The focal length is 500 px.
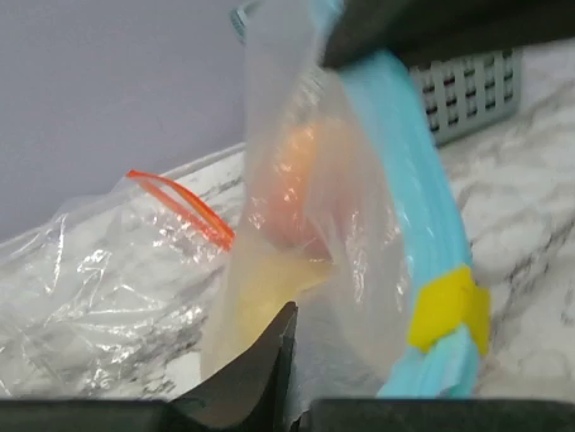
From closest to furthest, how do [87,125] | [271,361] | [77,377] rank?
[271,361] → [77,377] → [87,125]

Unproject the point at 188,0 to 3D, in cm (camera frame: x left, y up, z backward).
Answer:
(11.7, 25.8, -62.1)

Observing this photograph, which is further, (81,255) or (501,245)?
(81,255)

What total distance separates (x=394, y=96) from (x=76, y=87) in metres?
0.596

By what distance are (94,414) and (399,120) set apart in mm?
110

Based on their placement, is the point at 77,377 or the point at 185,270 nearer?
the point at 77,377

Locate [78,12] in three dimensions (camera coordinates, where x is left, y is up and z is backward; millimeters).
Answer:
(237, 232, -601)

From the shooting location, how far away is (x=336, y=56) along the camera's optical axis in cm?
14.7

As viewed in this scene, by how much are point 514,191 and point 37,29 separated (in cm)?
54.9

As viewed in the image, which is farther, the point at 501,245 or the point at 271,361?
the point at 501,245

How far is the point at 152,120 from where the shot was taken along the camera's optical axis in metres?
0.683

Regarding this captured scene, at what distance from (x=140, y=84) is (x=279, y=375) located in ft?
2.064

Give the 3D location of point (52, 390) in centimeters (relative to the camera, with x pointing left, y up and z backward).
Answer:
(20.2, -15.1, -43.3)

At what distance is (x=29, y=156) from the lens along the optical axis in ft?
2.191

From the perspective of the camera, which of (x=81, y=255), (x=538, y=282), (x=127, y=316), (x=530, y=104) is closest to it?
(x=538, y=282)

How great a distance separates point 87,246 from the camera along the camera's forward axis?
617mm

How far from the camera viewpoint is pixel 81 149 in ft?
2.230

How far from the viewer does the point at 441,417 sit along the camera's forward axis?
0.101ft

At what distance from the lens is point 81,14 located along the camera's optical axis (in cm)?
60.3

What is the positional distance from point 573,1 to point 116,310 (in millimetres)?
470

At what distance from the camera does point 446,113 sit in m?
0.496

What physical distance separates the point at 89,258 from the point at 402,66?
0.531 meters

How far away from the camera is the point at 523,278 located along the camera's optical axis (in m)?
0.351
